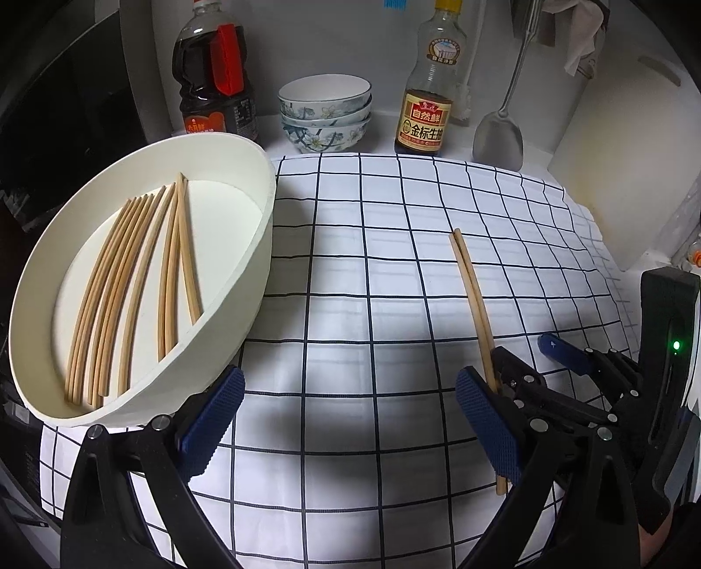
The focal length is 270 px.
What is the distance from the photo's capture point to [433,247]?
248 mm

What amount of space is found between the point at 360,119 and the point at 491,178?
18.9cm

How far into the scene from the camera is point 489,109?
1.085 feet

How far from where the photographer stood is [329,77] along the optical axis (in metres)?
0.281

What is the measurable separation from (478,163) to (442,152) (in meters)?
0.075

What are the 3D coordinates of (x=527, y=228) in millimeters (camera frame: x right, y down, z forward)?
(226, -82, 283)

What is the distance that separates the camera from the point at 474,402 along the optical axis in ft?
0.292

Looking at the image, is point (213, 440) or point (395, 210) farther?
point (395, 210)

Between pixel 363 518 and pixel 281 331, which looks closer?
pixel 363 518

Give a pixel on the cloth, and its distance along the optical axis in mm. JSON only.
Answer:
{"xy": [373, 272], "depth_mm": 227}

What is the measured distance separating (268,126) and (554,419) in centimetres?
46.9

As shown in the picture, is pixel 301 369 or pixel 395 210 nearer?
pixel 301 369

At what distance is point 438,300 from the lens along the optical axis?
8.51 inches

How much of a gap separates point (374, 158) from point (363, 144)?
0.262 feet

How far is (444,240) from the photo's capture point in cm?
25.5

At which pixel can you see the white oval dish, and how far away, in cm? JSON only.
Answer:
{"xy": [259, 245], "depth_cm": 13.1}

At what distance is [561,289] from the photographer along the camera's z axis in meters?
0.234

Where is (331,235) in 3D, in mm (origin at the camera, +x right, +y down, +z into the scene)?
(-18, -53, 246)

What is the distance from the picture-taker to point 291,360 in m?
0.180
